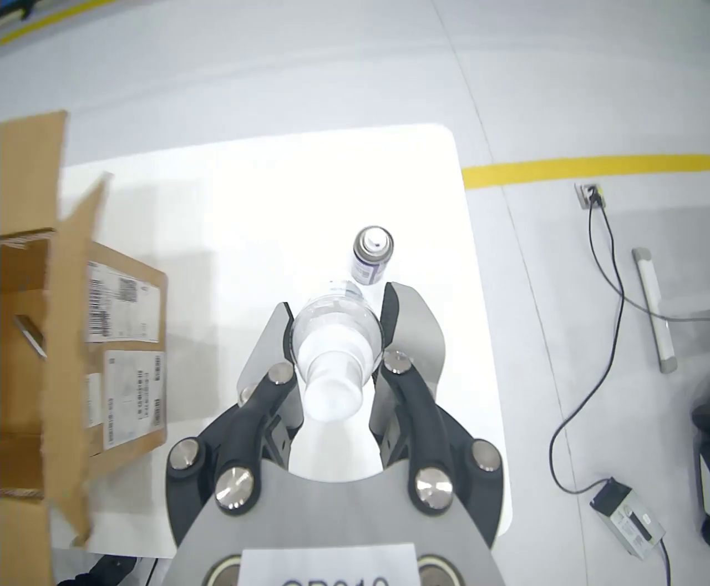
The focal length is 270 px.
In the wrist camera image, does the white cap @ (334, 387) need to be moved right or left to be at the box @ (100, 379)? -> Left
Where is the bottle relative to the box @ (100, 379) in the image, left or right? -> Right
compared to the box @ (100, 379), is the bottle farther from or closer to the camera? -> Closer
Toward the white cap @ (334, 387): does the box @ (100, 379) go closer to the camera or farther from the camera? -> Closer
